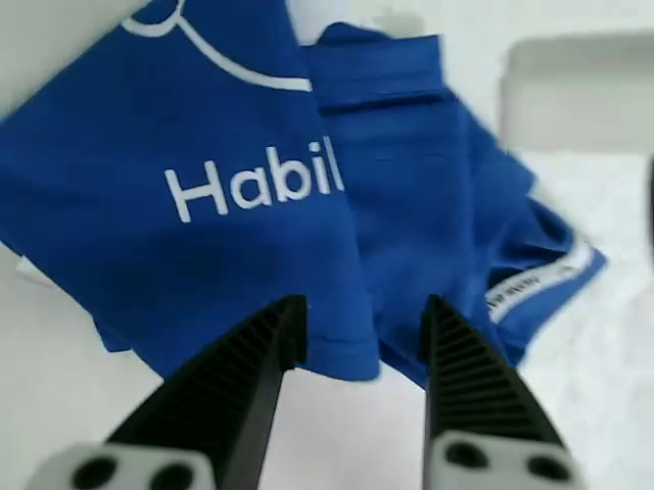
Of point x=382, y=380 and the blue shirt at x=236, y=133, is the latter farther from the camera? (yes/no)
no
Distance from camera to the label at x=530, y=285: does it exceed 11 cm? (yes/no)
yes
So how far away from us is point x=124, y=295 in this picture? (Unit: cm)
Somewhere near 18.8 cm.
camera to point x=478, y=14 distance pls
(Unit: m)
Its depth is about 0.161 m.
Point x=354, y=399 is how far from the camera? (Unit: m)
Looks like 0.210 m.
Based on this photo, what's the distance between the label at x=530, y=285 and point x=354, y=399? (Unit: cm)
They're about 9.2 cm apart.
